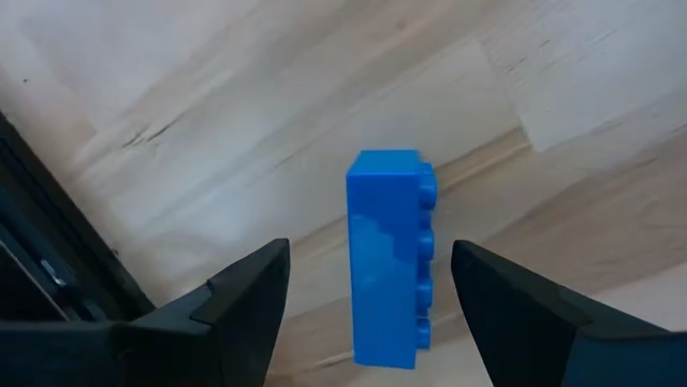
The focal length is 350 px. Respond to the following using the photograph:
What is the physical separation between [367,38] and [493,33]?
3.8 cm

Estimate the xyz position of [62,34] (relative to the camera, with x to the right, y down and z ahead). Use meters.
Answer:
(-0.107, -0.061, 0.130)

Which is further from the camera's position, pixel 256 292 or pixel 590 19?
pixel 590 19

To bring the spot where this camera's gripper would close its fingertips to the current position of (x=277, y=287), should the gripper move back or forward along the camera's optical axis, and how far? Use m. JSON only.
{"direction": "back", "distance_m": 0.020}

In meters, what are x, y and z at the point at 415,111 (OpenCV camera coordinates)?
(0.023, -0.028, 0.114)

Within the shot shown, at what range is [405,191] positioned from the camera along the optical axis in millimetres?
98

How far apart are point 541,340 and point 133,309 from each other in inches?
6.39

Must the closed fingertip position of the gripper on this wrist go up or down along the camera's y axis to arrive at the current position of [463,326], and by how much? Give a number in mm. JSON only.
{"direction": "down", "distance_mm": 33}

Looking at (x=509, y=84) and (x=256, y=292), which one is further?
(x=509, y=84)

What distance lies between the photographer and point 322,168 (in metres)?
0.13

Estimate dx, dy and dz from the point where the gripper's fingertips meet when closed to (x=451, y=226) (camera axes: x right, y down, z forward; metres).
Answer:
(0.028, -0.008, 0.016)

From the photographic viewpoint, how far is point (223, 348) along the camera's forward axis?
5.8cm

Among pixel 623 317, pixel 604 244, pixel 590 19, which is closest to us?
pixel 623 317

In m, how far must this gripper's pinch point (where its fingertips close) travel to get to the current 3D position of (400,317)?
0.02

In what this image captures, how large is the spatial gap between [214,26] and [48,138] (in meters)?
0.09

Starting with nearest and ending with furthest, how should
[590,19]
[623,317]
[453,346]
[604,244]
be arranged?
[623,317], [590,19], [604,244], [453,346]

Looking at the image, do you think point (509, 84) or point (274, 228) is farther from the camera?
point (274, 228)

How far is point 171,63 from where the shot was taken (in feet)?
0.41

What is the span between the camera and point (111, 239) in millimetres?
161

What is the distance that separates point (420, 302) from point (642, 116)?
0.09 metres

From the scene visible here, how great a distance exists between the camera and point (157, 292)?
0.17 meters

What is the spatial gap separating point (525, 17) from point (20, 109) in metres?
0.20

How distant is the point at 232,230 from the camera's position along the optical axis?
0.14m

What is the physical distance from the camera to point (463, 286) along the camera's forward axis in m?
0.10

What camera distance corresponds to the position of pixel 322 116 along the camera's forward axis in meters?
0.12

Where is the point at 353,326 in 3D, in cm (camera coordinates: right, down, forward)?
(0.3, 4.4, 11.7)

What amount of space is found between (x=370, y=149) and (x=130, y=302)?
12.9 cm
